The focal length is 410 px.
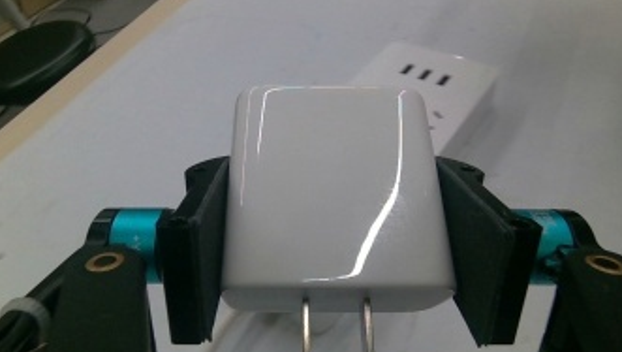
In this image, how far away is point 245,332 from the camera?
0.714ft

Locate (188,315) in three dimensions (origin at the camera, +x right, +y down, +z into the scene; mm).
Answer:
(-22, 25, 72)

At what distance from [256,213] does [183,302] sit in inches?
0.89

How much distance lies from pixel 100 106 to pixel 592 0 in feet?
1.505

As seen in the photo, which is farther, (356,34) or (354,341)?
(356,34)

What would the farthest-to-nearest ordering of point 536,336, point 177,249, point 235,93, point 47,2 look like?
point 47,2, point 235,93, point 536,336, point 177,249

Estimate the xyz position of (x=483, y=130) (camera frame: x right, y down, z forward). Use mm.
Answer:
(120, -31, 290)

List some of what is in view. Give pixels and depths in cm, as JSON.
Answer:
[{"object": "white plug adapter", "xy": [335, 208], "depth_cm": 8.5}]

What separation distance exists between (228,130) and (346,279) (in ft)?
0.873

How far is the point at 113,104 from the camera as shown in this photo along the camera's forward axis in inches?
14.83

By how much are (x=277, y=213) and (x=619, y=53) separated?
358mm

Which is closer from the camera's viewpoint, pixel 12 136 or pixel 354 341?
pixel 354 341

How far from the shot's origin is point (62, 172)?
1.063 feet

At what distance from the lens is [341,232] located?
0.083 metres

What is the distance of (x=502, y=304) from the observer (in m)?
0.068

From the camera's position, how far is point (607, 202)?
0.791ft

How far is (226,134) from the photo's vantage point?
1.065ft

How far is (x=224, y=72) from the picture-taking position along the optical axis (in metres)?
0.384
